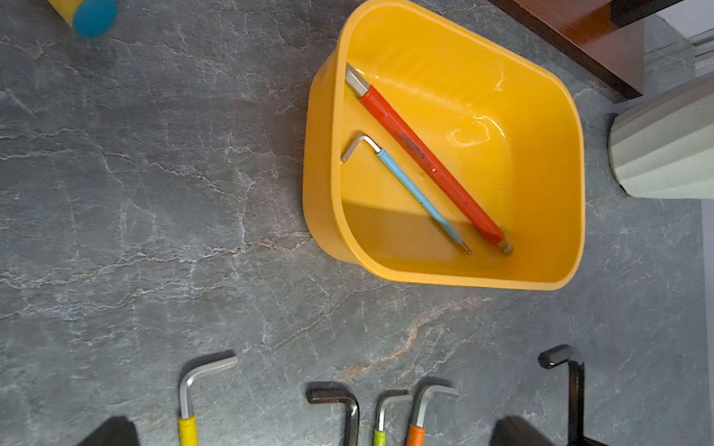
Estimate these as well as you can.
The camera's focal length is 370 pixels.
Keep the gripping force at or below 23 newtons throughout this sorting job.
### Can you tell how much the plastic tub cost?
No, I can't tell its price from the photo.

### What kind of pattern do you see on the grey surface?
It has a stone-like pattern with pale, crack-like veins.

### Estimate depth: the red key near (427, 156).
About 12.3 in.

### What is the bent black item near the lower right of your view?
It looks like a black hex key.

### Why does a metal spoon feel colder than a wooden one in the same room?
Metal conducts heat away from the skin faster than wood does.

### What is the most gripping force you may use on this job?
23 newtons.

